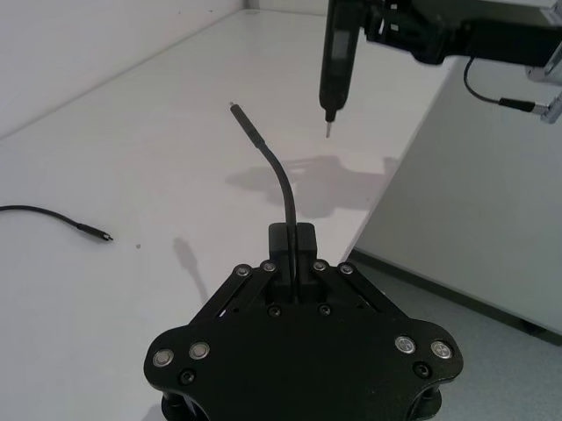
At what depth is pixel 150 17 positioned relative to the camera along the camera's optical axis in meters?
0.688

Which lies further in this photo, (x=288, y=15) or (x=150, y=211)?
(x=288, y=15)

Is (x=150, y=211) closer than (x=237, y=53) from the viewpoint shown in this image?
Yes

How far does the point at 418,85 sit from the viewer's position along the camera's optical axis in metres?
0.512

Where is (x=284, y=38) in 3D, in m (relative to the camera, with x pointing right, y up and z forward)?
(0.010, 0.359, 0.708)

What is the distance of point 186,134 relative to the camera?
0.481 m

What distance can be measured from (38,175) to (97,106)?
180mm

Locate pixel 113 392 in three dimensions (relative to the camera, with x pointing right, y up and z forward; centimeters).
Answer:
(-11.8, -12.8, 24.2)

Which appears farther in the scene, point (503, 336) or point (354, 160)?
point (503, 336)

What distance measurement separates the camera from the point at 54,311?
0.971 feet

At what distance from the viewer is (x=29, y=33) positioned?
1.675ft

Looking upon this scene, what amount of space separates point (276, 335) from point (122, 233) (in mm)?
298

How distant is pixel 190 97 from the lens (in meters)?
0.559

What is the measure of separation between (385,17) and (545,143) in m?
0.587

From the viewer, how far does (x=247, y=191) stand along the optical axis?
1.251 feet

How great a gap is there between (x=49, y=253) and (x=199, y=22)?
2.214 feet

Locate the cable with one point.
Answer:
(284, 180)

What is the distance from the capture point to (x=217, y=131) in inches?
18.87
